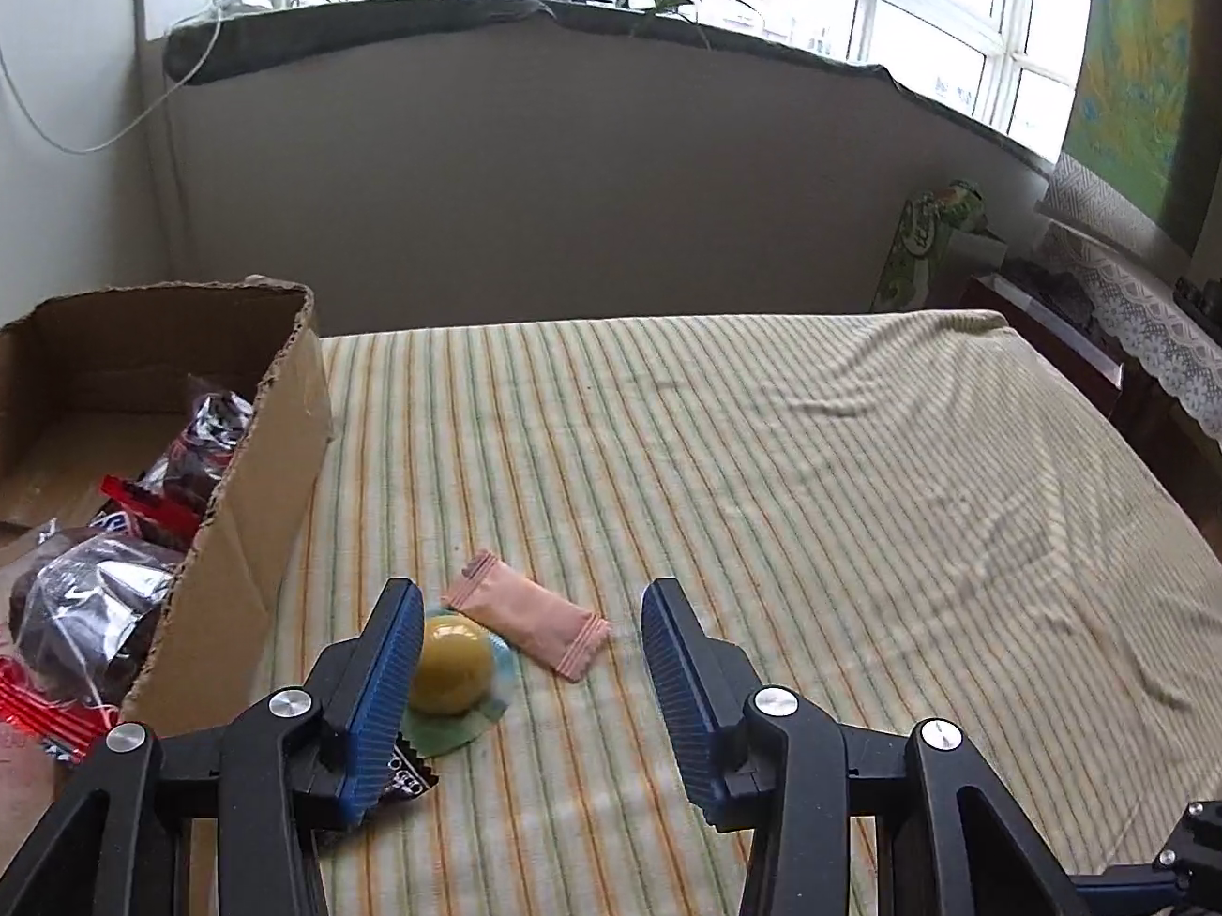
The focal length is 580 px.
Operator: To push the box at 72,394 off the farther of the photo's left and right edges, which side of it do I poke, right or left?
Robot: left
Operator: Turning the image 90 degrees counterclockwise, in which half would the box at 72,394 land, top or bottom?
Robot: bottom
